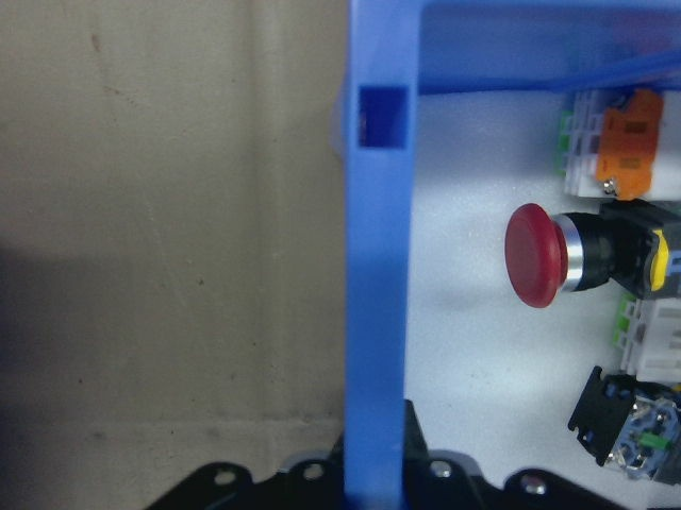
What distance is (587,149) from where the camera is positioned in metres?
0.20

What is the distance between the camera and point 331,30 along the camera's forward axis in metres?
0.22

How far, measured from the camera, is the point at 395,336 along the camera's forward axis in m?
0.10

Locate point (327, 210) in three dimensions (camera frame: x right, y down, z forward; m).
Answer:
(-0.008, -0.021, 0.234)

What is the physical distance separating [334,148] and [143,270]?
109 mm

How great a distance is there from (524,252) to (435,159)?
0.06m

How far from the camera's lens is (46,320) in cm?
24.0

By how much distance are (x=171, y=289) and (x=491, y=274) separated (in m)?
0.15

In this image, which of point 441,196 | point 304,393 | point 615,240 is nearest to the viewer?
point 615,240

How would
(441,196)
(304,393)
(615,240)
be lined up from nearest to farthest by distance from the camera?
(615,240) → (441,196) → (304,393)

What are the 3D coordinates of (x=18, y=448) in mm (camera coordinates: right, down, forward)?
(-170, 102, 255)

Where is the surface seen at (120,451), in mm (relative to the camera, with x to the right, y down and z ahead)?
(-118, 104, 258)

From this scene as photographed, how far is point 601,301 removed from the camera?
241 millimetres

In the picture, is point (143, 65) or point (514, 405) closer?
point (143, 65)

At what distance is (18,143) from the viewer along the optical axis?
0.22 meters

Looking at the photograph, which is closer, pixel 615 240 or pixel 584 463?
pixel 615 240

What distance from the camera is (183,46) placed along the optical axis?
21.5cm

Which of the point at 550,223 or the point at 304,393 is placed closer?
the point at 550,223

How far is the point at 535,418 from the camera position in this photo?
0.835 feet

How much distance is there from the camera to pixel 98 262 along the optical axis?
0.23 meters

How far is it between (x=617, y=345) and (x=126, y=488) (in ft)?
0.87

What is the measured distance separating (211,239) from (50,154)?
3.17 inches

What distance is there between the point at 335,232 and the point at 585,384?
0.492 ft
